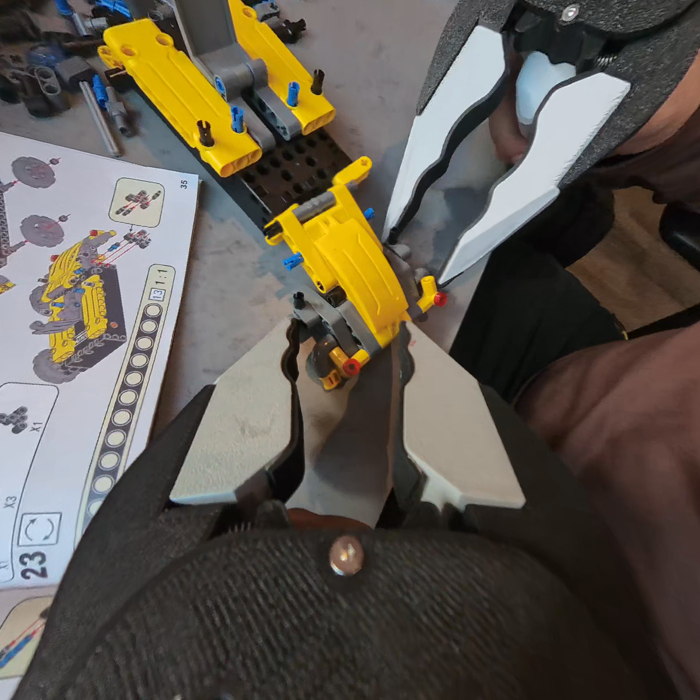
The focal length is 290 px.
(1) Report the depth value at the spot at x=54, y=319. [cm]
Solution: Its depth is about 12.2 cm.
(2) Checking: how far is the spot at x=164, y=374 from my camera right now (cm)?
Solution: Somewhere near 12.8 cm.
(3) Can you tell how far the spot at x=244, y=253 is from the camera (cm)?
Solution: 15.5 cm from the camera.
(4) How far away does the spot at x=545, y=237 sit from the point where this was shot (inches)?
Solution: Somewhere near 28.5 in.
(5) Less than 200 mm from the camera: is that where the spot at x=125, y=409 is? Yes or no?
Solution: Yes.
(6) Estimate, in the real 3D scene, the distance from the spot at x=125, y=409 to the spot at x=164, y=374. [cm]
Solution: That's roughly 1.9 cm.
